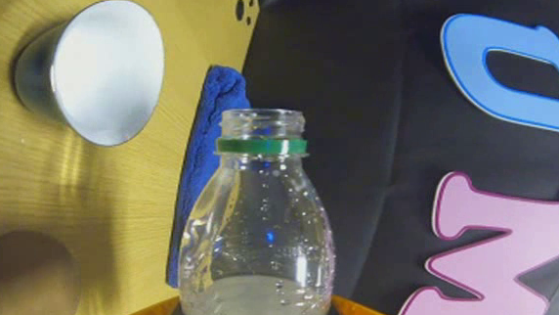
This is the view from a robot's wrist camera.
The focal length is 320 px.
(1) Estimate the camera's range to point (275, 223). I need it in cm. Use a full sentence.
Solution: The depth of point (275, 223) is 10cm.
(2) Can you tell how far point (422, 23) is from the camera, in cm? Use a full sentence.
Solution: Measured from the camera, point (422, 23) is 45cm away.
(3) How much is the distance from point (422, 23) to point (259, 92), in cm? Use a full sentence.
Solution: Between point (422, 23) and point (259, 92), the distance is 32cm.
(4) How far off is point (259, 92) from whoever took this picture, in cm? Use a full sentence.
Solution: Along the camera's viewing axis, point (259, 92) is 51cm out.
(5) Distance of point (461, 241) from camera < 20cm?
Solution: nope
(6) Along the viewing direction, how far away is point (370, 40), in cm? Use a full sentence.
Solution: Along the camera's viewing axis, point (370, 40) is 47cm out.
